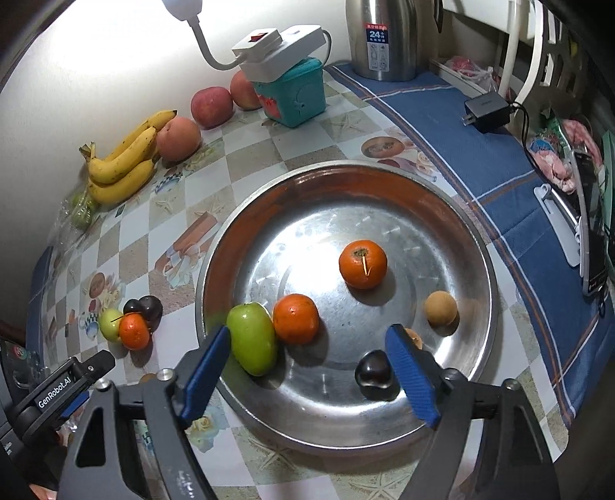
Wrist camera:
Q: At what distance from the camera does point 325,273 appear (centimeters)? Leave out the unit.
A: 20
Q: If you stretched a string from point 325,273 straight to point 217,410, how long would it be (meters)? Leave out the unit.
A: 0.15
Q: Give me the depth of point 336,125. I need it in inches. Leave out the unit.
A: 11
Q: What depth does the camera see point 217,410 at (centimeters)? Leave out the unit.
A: 17
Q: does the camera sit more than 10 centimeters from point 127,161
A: yes
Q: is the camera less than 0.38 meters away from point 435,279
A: yes
